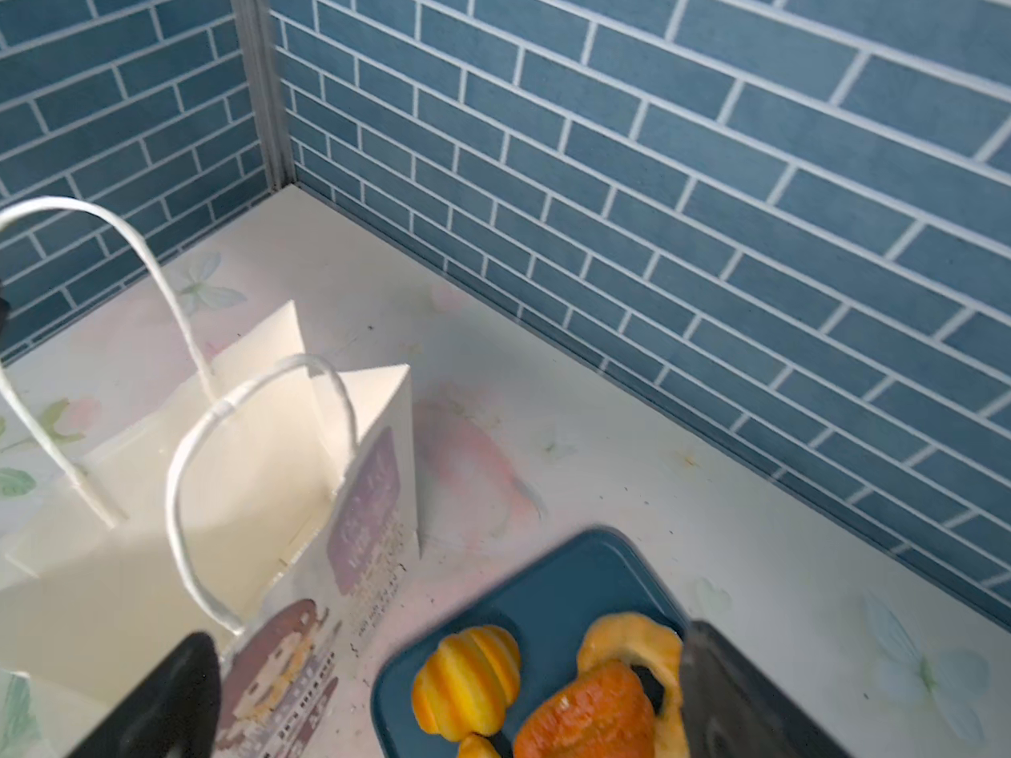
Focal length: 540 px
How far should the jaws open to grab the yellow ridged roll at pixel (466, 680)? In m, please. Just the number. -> 0.070
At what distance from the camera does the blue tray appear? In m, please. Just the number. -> 0.513
